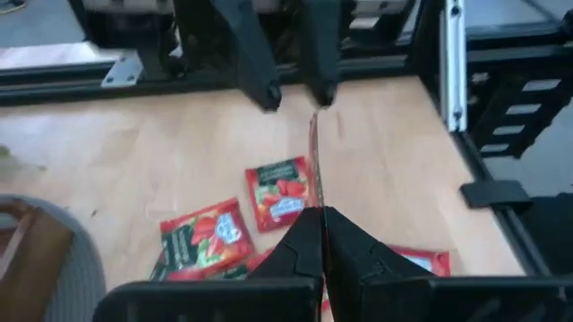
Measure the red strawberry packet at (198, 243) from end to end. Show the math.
Physical span ~ 7.5 cm
Edges: (163, 255), (245, 228)
Apparent span = sqrt((245 - 163)**2 + (255 - 228)**2) = 86 px
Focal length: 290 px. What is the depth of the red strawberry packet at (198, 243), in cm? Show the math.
Depth = focal length * physical span / apparent span = 290 * 7.5 / 86 = 25.3 cm
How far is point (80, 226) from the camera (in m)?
0.280
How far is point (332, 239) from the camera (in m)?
0.083
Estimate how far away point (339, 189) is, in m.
0.289
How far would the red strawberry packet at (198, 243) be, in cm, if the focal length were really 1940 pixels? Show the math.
Depth = focal length * physical span / apparent span = 1940 * 7.5 / 86 = 169.2 cm
